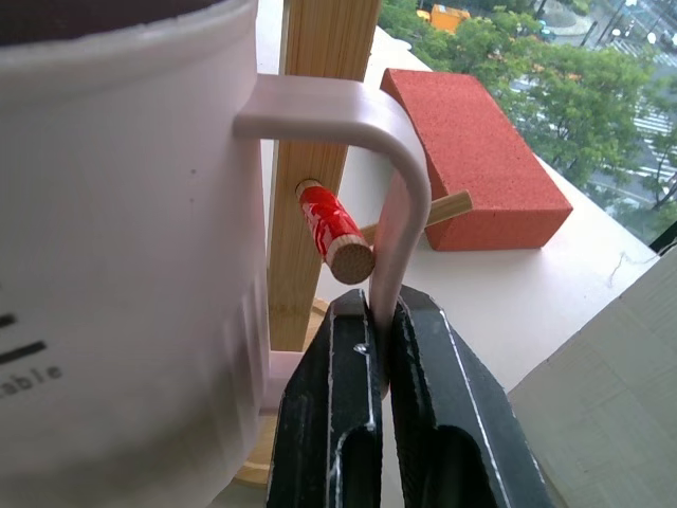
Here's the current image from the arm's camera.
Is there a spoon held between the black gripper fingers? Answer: No, there isn't.
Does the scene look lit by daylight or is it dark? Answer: It is lit by daylight, with bright light coming from outside.
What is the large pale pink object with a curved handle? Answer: A mug
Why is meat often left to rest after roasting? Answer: Resting lets the juices settle so the meat stays moist when it is sliced.
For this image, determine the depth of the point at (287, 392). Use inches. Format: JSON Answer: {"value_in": 2.6}
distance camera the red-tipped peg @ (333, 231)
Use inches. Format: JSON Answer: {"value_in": 3.3}
